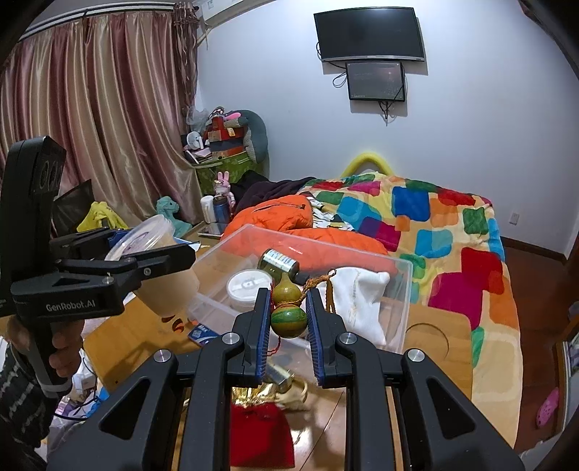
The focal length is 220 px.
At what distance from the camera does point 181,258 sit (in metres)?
0.140

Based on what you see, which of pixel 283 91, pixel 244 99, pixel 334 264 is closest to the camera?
pixel 334 264

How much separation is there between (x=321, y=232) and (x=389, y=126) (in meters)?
1.328

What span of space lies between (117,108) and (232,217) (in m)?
1.386

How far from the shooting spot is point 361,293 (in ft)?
0.788

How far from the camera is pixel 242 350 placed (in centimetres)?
7.1

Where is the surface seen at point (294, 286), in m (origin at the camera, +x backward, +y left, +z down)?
(-0.120, -0.005, 0.025)

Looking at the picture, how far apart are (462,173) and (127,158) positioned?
8.551 ft

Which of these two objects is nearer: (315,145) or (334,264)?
(334,264)

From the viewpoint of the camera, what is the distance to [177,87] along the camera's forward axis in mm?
1572

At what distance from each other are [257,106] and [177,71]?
3.015ft

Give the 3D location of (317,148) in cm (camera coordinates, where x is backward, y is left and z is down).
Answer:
(-168.8, -25.9, -74.5)

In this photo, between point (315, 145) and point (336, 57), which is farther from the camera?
point (315, 145)

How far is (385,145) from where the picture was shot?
140.8 centimetres

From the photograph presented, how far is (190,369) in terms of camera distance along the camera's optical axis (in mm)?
60

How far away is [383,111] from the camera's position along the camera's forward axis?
49.98 inches

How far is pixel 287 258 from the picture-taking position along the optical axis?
0.325m

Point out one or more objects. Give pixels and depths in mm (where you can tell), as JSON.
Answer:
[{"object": "small tin", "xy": [278, 265], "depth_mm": 315}, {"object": "white lidded jar", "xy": [248, 286], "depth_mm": 294}, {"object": "tub", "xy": [168, 291], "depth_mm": 155}, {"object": "red pouch", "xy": [260, 435]}, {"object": "clear plastic bin", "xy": [405, 290]}, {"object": "white cloth pouch", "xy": [358, 301], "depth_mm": 234}]
